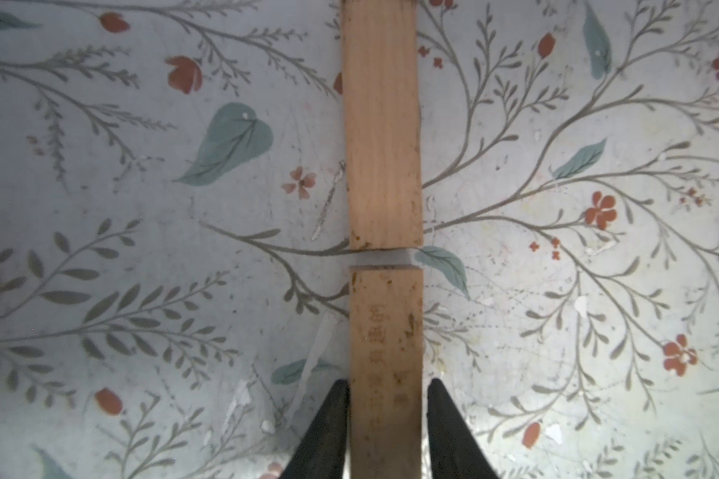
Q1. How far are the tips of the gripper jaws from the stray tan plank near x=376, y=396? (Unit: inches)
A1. 0.5

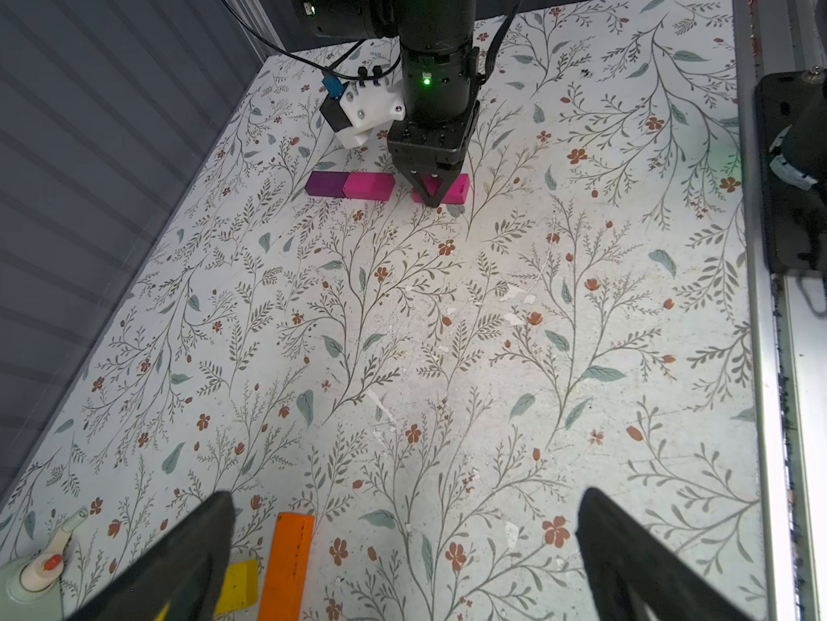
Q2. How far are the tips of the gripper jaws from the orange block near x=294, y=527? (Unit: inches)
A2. 9.5

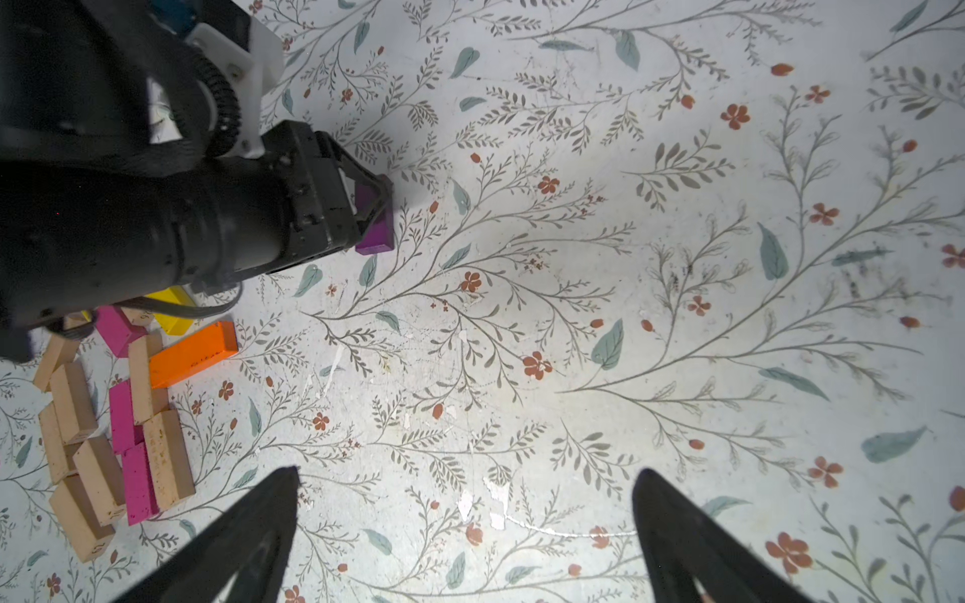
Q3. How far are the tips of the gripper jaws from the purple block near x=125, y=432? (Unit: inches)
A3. 15.5

